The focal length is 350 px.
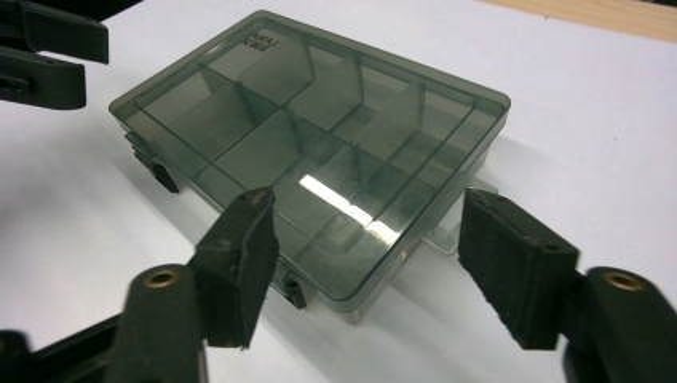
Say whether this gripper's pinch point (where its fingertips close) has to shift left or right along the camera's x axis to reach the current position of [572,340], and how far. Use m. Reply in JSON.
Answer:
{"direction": "right", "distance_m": 0.036}

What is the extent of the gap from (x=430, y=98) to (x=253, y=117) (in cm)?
11.7

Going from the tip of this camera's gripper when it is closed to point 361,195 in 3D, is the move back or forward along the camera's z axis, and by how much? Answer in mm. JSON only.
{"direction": "forward", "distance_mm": 44}

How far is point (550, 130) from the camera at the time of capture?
0.22 meters

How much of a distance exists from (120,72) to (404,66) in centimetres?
27.5

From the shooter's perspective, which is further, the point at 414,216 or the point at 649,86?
the point at 649,86

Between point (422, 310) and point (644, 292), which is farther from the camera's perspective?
point (422, 310)

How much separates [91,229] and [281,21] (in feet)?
0.63

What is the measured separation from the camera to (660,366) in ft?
0.16

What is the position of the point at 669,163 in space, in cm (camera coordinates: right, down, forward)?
(18.5, -1.5, 19.2)

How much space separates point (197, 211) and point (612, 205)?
9.27 inches

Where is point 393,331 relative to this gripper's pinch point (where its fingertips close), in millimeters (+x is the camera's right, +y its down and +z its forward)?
(17, 59, 48)

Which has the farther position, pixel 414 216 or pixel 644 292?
pixel 414 216

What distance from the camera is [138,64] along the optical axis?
0.33 m

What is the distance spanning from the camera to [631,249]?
168 millimetres

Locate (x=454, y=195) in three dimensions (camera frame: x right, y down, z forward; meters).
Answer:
(0.053, 0.002, 0.158)

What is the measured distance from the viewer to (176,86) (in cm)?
24.0

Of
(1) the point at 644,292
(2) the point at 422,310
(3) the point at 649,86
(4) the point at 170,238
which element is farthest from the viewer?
(3) the point at 649,86

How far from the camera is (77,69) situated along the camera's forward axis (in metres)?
0.19

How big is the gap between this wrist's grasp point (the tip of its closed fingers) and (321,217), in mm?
88

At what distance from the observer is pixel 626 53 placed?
9.78 inches

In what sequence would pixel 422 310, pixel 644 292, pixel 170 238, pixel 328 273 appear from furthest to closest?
pixel 170 238, pixel 422 310, pixel 328 273, pixel 644 292

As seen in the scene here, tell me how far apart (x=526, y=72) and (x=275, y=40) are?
185mm

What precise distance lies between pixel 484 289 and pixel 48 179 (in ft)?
0.98

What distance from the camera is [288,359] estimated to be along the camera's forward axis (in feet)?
0.52

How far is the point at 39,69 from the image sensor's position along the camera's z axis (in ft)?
0.59

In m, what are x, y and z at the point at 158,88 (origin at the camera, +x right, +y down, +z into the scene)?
(-0.120, -0.069, 0.231)
